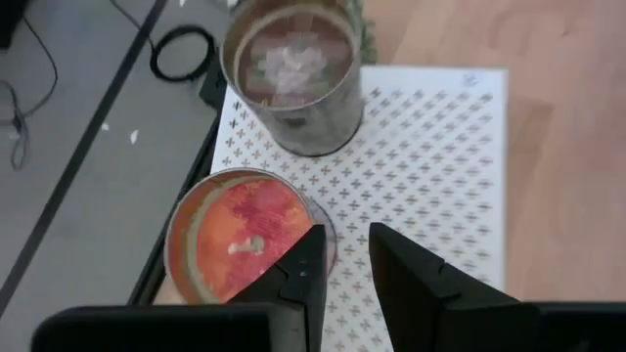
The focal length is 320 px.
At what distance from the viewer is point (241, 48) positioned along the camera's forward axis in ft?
0.591

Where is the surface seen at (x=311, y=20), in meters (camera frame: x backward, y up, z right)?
(-0.182, 0.091, -0.002)

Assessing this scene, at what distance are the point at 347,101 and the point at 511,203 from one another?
10.22 inches

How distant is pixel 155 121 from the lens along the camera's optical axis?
1.456m

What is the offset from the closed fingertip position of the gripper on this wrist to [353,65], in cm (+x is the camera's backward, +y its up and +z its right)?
(-5.0, 7.7, 0.9)

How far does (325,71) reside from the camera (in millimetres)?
169

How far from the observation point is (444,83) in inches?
9.34

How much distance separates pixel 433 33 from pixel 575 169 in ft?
0.733

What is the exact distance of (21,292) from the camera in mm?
1389

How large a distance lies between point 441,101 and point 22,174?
78.19 inches

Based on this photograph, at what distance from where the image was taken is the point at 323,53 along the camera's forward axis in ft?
0.578

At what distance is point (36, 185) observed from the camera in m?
1.494

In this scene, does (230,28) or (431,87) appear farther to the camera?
(431,87)

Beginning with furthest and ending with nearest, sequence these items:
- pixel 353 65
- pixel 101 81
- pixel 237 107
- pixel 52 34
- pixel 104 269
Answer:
pixel 52 34, pixel 101 81, pixel 104 269, pixel 237 107, pixel 353 65

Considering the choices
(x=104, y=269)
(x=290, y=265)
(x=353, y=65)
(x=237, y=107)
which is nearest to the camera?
(x=290, y=265)

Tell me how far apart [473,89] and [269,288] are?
0.229 meters

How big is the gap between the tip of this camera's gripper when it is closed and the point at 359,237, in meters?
0.119

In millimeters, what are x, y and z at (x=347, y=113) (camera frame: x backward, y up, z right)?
(-195, 40, 20)

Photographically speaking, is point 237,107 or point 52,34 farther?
point 52,34

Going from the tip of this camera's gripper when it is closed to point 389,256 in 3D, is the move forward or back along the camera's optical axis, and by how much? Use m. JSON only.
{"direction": "back", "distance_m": 0.027}

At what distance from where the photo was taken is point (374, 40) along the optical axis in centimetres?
37.2

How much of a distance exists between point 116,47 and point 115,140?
0.499 meters

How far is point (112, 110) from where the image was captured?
4.946 feet

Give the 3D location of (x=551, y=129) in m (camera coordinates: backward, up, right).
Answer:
(-0.348, 0.055, 0.262)

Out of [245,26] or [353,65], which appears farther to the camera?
[245,26]

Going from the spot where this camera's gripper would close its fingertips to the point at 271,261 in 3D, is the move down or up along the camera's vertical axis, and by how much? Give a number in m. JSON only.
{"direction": "down", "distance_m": 0.023}

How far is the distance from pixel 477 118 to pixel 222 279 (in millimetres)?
201
